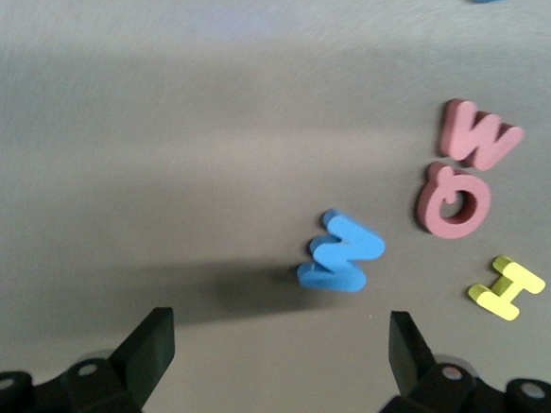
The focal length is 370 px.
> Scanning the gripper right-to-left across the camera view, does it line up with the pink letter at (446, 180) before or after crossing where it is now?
before
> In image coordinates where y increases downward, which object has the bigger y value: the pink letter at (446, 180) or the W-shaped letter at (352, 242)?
the W-shaped letter
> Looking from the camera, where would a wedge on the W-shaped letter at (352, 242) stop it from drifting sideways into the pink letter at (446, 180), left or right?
right
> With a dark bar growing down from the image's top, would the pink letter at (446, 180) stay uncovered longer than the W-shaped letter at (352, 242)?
no
